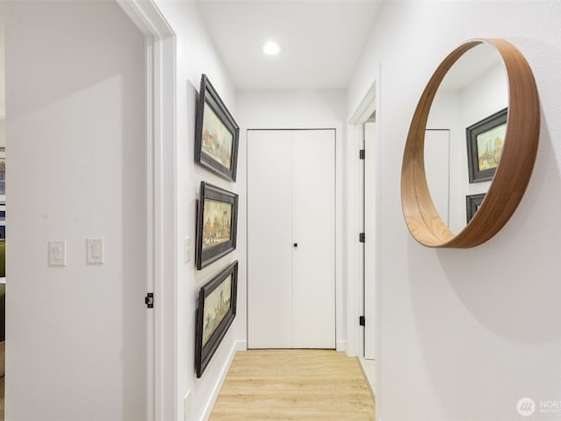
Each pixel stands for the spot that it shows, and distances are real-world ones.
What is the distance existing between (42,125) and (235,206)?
1352mm

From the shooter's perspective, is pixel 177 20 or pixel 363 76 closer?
pixel 177 20

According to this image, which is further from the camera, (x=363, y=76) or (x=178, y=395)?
(x=363, y=76)

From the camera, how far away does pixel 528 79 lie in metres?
0.63

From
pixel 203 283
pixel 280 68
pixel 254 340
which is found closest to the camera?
pixel 203 283

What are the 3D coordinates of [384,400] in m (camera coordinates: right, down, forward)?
(0.57, 1.05, 1.62)

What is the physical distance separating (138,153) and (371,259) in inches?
79.5

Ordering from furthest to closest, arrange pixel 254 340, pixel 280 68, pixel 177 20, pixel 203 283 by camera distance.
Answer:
1. pixel 254 340
2. pixel 280 68
3. pixel 203 283
4. pixel 177 20

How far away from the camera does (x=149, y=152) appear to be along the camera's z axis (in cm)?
139

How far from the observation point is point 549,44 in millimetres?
598

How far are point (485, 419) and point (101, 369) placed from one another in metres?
1.56

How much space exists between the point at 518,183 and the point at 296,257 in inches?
91.5

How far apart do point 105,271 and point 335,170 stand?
208cm

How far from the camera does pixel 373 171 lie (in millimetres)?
2587

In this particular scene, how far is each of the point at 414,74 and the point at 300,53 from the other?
3.97 feet

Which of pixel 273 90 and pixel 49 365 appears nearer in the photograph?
pixel 49 365

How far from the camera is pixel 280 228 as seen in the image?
114 inches

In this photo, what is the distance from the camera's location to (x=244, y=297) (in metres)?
2.90

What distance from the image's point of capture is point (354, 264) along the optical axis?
2.69 meters

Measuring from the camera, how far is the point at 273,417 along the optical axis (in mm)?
1925

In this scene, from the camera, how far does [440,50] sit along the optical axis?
1.04m

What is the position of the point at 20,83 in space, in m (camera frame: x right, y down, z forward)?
(-1.23, -0.60, 1.46)

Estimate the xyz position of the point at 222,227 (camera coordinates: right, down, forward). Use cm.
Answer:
(-42, 12, 217)
